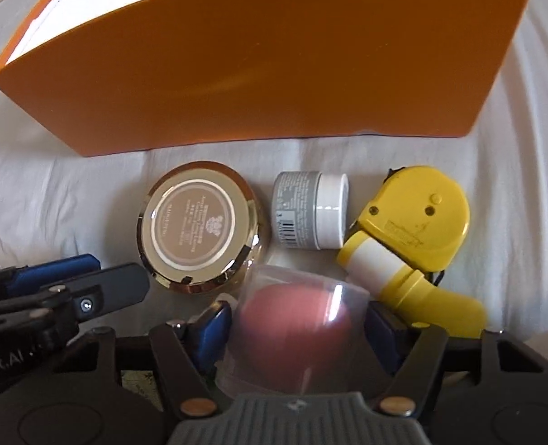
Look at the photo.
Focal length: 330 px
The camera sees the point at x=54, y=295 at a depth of 0.097m.
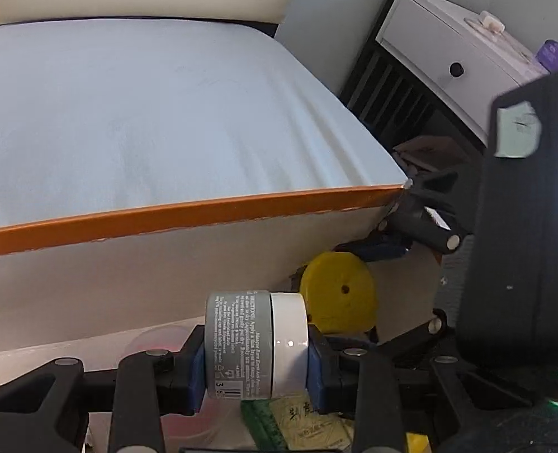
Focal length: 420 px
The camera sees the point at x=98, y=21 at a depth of 0.481m.
